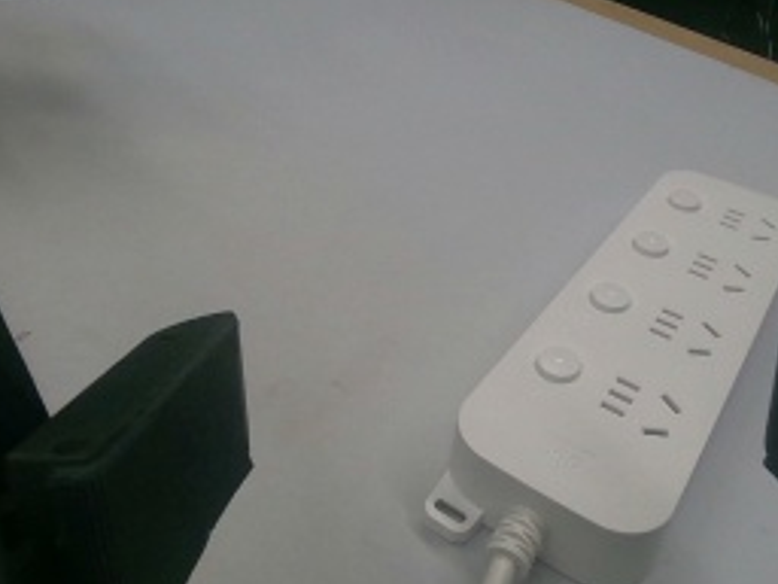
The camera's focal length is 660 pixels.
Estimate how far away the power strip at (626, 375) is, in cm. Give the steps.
Physical span ≈ 6.4 cm
Endpoints: (529, 330), (714, 416)
Span in the image = √((714 - 529)² + (416 - 330)²) = 204 px
Depth = focal length · physical span / span in the image = 660 · 6.4 / 204 = 20.7 cm
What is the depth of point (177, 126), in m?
0.387
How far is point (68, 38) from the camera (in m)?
0.477
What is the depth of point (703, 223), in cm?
28.4
